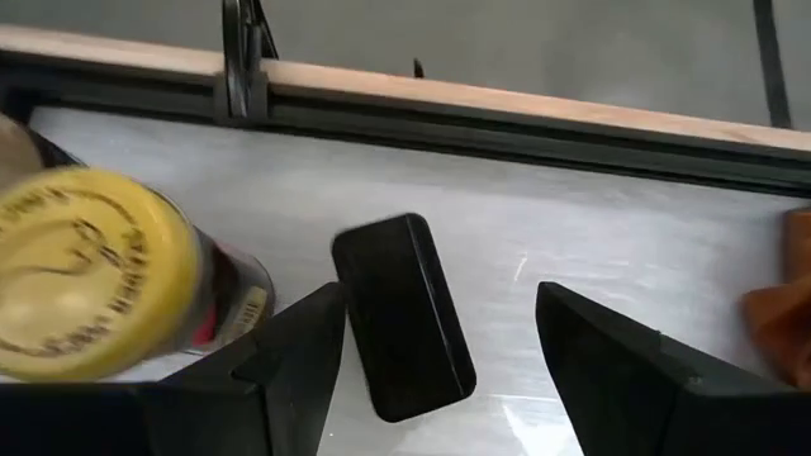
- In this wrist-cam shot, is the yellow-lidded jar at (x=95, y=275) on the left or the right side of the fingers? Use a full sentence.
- Horizontally, the yellow-lidded jar at (x=95, y=275) is offset from the gripper to the left.
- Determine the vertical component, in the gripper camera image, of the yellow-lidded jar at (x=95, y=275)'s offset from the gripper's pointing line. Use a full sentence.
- In the wrist view, the vertical jog that puts the tool tip in line with the yellow-lidded jar at (x=95, y=275) is 1.6 centimeters up.
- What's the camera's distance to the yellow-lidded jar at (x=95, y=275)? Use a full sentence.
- The depth of the yellow-lidded jar at (x=95, y=275) is 9.0 centimeters.
